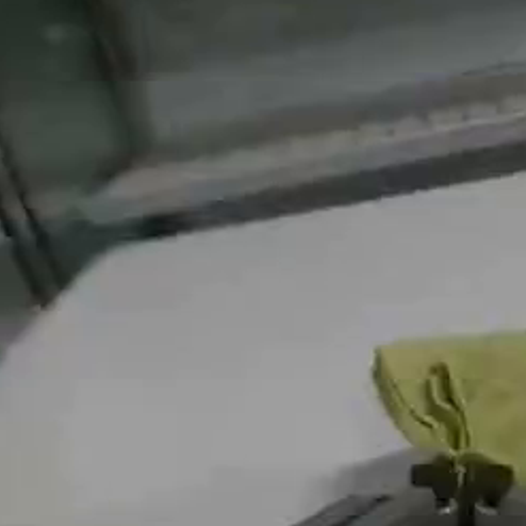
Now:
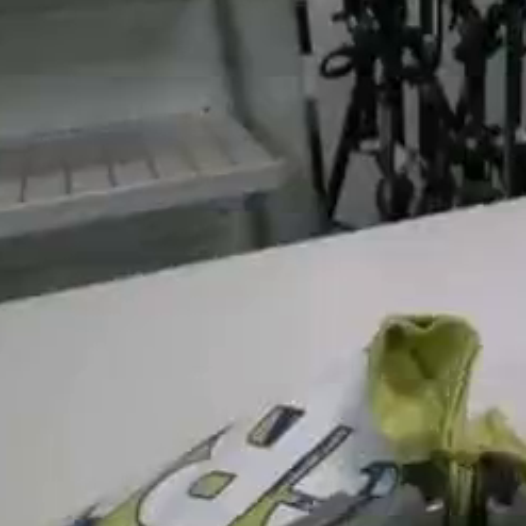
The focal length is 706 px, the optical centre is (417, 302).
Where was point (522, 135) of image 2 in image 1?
out of view
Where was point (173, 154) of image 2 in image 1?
out of view
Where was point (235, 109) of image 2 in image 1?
out of view
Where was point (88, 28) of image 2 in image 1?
out of view
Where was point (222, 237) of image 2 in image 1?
out of view
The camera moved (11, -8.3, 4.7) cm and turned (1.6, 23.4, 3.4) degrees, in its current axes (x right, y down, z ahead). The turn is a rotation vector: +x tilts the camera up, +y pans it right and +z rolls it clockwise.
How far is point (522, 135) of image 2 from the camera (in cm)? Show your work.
Match in image 1: out of view, so can't triangulate
Depth by eye ≈ 145.2 cm
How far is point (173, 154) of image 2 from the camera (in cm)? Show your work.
Match in image 1: out of view, so can't triangulate
Depth by eye ≈ 110.0 cm
